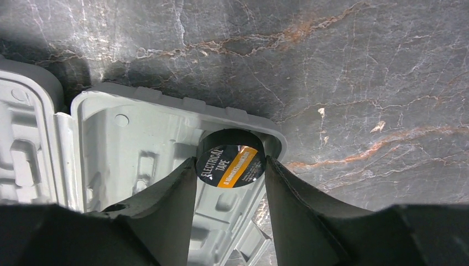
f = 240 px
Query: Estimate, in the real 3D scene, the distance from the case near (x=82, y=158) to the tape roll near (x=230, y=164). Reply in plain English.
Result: The real-world distance between the case near (x=82, y=158) and the tape roll near (x=230, y=164) is approximately 3.4 in.
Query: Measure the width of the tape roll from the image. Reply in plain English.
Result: The real width of the tape roll is roughly 1.6 in.
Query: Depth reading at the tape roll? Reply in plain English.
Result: The tape roll has a depth from the camera of 5.6 in.
